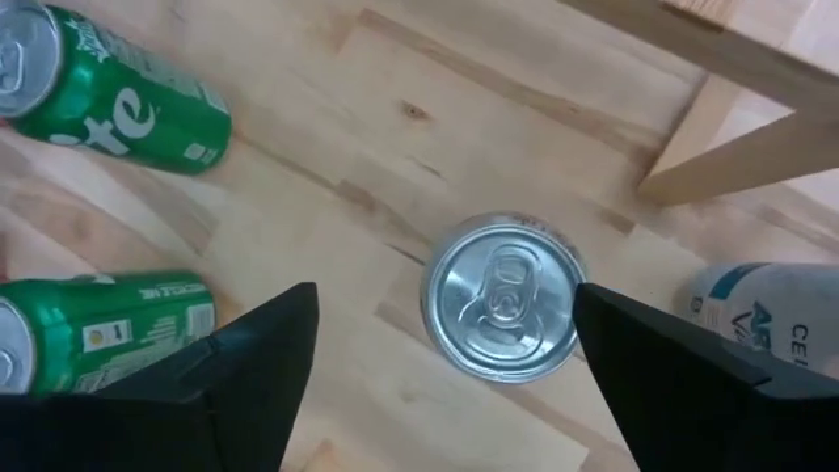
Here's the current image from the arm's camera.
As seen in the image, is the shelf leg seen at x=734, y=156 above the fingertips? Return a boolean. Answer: true
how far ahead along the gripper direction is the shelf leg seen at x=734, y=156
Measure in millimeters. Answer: 64 millimeters
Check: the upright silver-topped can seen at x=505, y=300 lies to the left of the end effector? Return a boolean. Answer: false
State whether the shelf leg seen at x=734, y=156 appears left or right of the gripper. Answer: right
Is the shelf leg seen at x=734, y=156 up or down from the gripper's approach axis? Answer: up
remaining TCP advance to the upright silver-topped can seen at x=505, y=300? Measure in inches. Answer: 1.3 inches
